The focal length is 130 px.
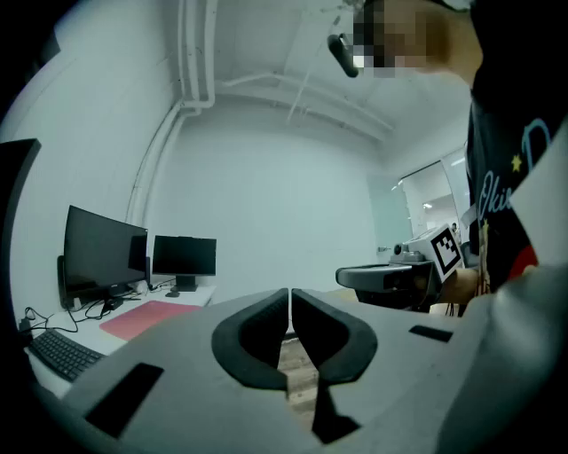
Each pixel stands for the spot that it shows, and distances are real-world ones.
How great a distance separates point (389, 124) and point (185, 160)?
3760 mm

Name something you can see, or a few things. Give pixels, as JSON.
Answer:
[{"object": "desk mat", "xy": [146, 318]}]

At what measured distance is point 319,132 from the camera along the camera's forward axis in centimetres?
204.7

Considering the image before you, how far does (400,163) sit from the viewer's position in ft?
6.959

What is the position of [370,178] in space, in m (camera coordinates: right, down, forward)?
(1.568, -0.887, 2.198)

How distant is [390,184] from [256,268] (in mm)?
2965

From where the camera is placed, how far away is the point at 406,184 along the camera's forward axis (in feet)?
6.856

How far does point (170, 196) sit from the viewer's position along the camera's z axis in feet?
3.774

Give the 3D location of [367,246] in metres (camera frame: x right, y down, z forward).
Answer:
(1.285, 0.321, 1.924)

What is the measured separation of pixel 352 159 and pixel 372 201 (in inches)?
34.17

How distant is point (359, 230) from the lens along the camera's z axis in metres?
1.920

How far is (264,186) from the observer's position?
1.539 meters

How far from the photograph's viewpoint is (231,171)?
1432mm

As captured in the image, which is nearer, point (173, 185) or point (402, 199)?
point (173, 185)

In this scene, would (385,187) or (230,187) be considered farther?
(385,187)

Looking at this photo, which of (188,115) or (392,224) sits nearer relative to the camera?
(188,115)

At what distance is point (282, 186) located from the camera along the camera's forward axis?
1614mm

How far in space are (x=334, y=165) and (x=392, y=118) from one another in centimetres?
200.4
